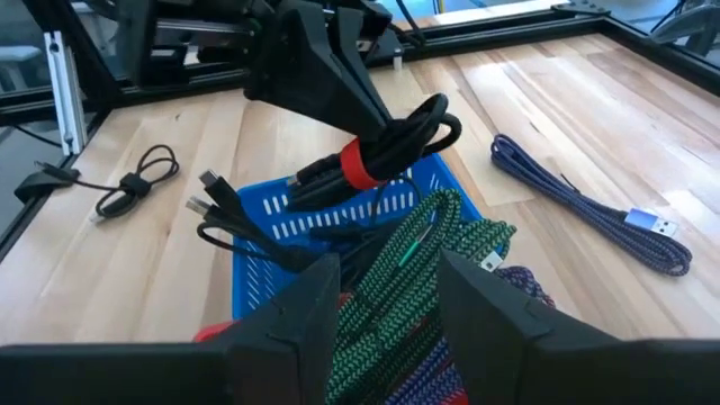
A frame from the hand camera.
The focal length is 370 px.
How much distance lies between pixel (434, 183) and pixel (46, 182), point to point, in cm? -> 40.3 centimeters
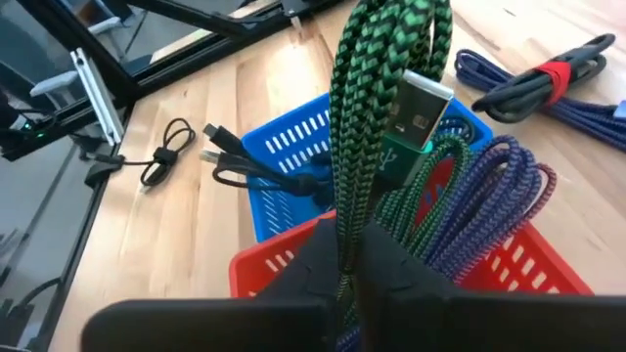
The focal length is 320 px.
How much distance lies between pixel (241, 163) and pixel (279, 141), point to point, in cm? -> 6.7 centimeters
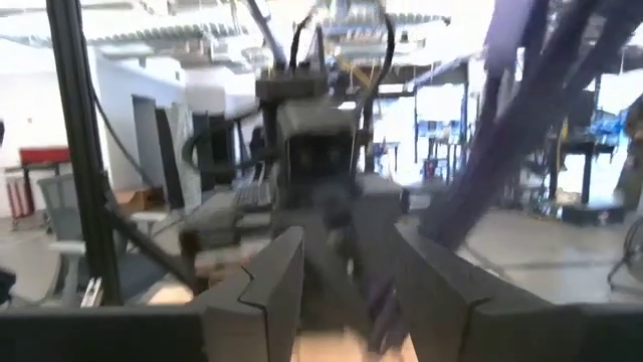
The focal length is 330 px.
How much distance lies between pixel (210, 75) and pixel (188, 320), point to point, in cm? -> 516.7 centimeters
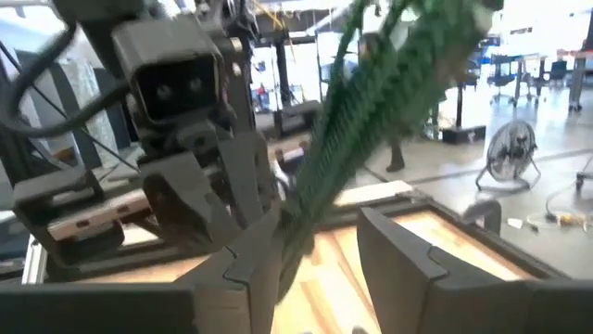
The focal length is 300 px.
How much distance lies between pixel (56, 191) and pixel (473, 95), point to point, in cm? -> 544.6 centimeters
